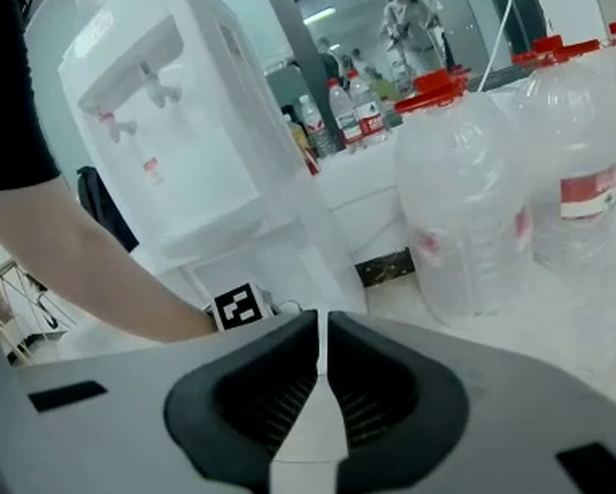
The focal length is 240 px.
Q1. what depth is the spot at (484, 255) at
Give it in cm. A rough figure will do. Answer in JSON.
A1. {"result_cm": 37}

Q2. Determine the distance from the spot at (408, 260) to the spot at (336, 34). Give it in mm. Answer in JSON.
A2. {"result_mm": 1141}

